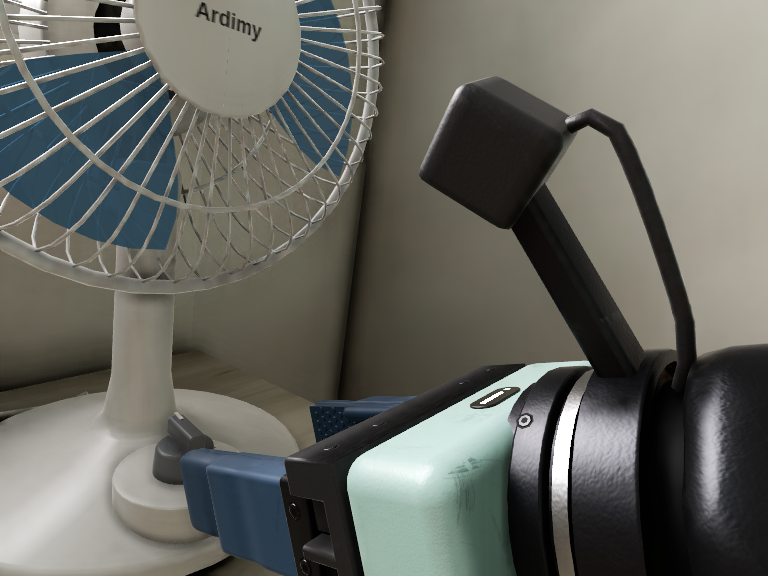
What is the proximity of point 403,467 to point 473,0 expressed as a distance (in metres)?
0.686

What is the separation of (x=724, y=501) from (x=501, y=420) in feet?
0.156

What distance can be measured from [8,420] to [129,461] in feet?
0.422

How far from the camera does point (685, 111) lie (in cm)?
52.4

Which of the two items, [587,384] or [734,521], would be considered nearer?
[734,521]

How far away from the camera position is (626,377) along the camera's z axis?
102 mm

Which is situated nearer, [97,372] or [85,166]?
[85,166]

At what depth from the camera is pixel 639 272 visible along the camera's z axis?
1.842 ft

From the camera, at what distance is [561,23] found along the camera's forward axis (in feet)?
1.923

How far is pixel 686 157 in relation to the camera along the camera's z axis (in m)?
0.527

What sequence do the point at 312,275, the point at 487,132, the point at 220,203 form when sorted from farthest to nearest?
the point at 312,275 > the point at 220,203 > the point at 487,132

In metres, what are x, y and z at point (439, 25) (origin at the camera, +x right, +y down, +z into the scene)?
(0.074, -0.352, 0.674)

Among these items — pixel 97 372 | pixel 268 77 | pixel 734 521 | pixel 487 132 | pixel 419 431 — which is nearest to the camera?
pixel 734 521

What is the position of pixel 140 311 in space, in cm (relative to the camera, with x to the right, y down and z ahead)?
(-14.2, 1.4, 29.3)

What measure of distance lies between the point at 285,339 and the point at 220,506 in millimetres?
543

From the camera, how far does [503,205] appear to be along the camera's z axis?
102mm

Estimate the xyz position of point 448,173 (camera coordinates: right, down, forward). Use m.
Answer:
(0.013, -0.024, 0.105)

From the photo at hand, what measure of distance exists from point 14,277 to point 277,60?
32.2 cm

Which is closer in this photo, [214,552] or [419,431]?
[419,431]

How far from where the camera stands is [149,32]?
0.203 m

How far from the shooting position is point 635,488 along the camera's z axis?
86 mm

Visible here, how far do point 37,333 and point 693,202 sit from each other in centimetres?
64.6

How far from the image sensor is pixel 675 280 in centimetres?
9.5
